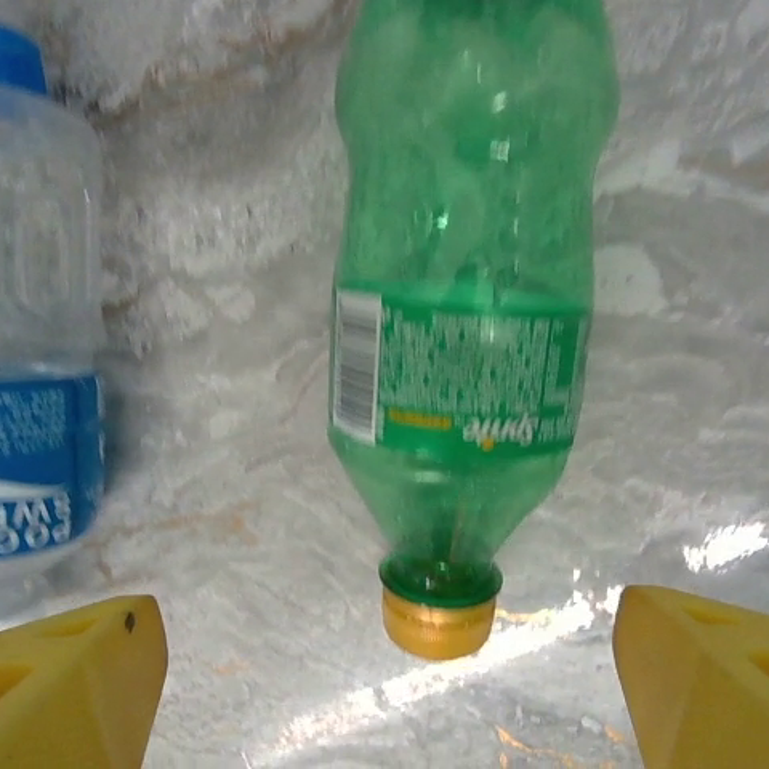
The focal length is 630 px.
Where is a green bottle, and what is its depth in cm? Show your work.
Location: (475, 104)
Edges: (332, 326), (587, 331)
Size in the image = √((587 − 332)² + (331 − 326)²) = 255 px
Physical size ≈ 5.5 cm
Distance from the camera = focal length × physical size ÷ size in the image = 630 × 5.5 ÷ 255 = 13.6 cm
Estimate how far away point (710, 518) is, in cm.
17.3
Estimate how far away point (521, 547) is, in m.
0.183
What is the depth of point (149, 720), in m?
0.090
